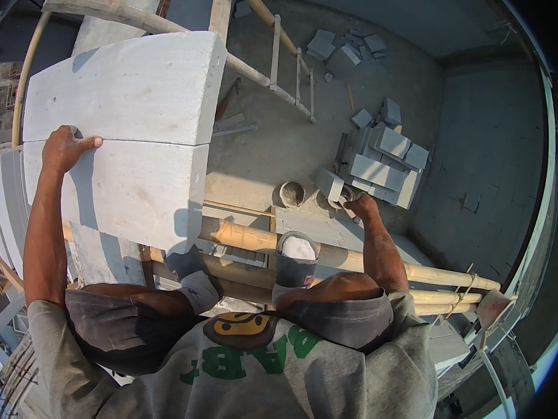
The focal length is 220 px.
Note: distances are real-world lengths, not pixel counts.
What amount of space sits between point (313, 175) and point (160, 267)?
2.044 meters

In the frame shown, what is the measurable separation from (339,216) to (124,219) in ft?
7.923

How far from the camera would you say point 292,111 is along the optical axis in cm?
213.1

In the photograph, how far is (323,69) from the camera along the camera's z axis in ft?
6.598

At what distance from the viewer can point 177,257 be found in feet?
1.630

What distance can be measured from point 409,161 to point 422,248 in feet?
3.988

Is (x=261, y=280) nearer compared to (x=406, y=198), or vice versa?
(x=261, y=280)

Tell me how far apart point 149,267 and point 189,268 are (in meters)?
0.163

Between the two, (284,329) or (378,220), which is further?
(378,220)

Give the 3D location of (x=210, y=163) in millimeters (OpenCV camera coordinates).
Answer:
(-767, -523, 2321)

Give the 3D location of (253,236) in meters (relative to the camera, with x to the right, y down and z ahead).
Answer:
(-0.065, 0.068, 0.534)

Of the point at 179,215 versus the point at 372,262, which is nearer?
the point at 179,215

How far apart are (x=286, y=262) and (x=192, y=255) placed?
0.244 m

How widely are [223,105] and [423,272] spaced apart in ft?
7.429

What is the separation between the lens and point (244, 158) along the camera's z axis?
229.7cm

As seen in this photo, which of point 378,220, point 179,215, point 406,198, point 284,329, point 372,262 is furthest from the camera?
point 406,198

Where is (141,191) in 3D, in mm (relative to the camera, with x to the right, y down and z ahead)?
(-236, -33, 317)

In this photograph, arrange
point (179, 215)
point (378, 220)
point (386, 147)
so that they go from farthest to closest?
point (386, 147) > point (378, 220) > point (179, 215)

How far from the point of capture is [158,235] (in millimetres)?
347

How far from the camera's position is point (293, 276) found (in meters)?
0.505

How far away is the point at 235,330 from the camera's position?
23.5 cm

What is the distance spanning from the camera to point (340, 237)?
2.051 m

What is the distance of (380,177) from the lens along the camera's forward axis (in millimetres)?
1877
